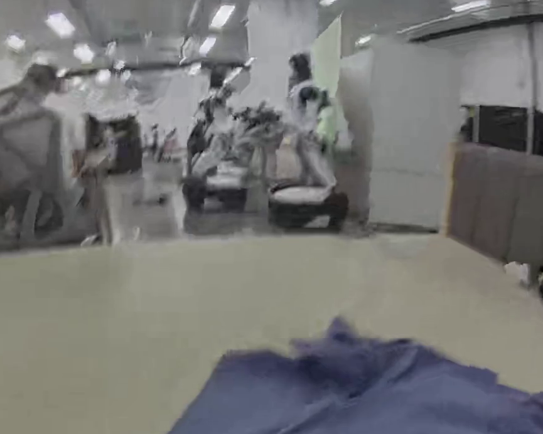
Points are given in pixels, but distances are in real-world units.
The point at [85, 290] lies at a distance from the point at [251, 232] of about 2.5m.
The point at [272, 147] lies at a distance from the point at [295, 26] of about 3.1m.
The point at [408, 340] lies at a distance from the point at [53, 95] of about 1.6m.
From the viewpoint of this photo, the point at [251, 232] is 3.2m away.
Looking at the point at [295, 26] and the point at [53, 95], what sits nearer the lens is the point at [53, 95].
